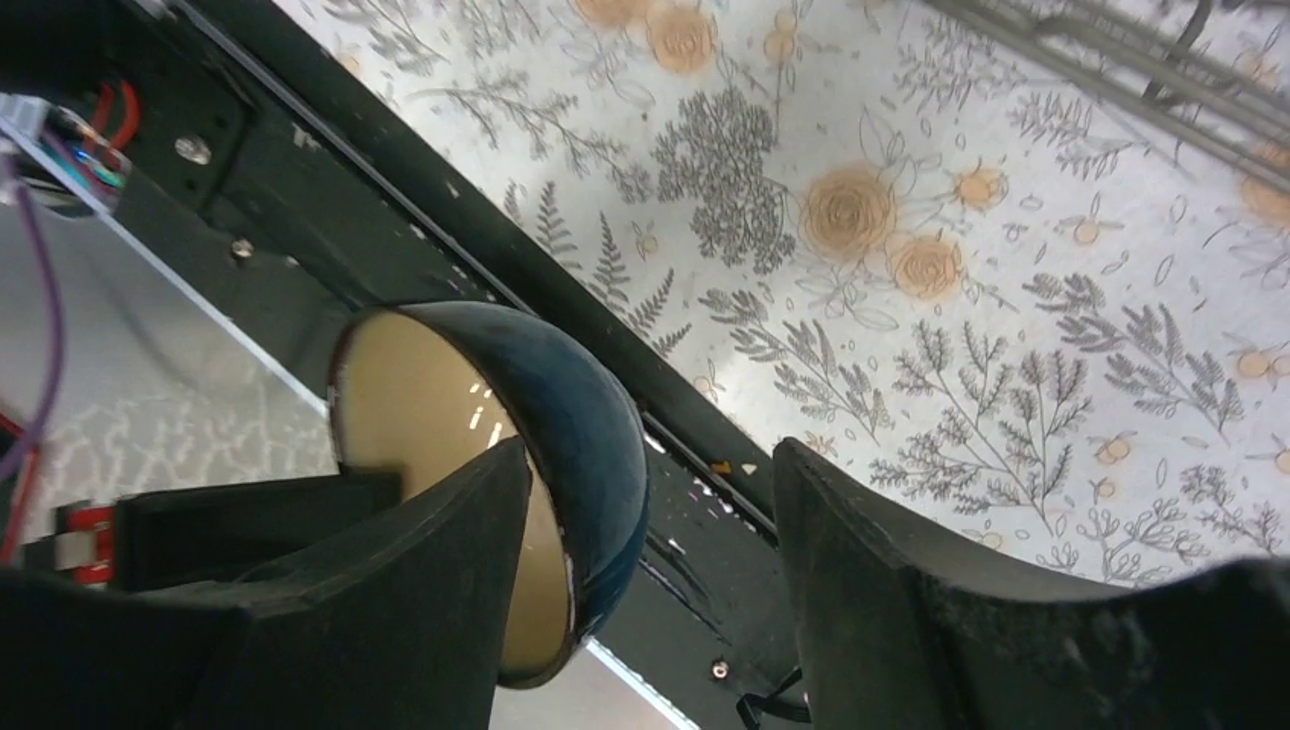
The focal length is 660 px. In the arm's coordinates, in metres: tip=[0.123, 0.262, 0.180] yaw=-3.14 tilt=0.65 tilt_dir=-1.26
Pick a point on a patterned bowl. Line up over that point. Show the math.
Patterned bowl: pixel (463, 402)
Spot straight below the gripper: (736, 318)
Offset right in the image ≈ -0.078 m
Offset up in the image ≈ -0.010 m
Image right, in the arm's axes = (cos(yaw), sin(yaw)) = (cos(-3.14), sin(-3.14)) = (-1.000, -0.002)
Image up, in the arm's axes = (-sin(yaw), cos(yaw)) = (0.002, -1.000)
Move = offset right · image right + offset up · image up = -0.078 · (-1.000, -0.002) + (-0.010) · (0.002, -1.000) = (0.078, 0.010) m
Target = tip + move = (0.123, 0.262) + (0.078, 0.010) = (0.201, 0.272) m
Distance to move = √(0.078² + 0.010²) = 0.079 m
Lined up already (within 0.02 m)? 0.079 ≥ 0.02, so no
